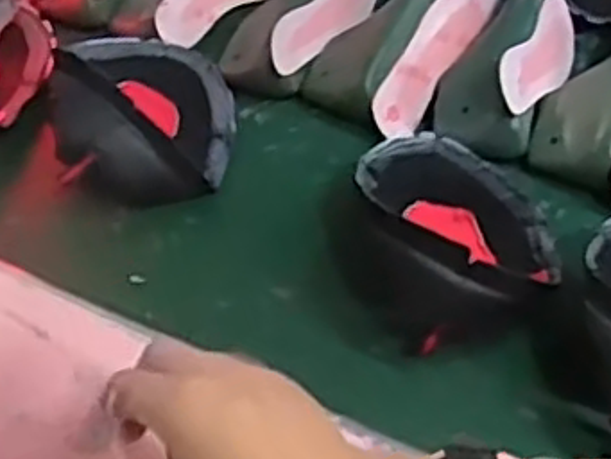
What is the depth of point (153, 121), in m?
0.84
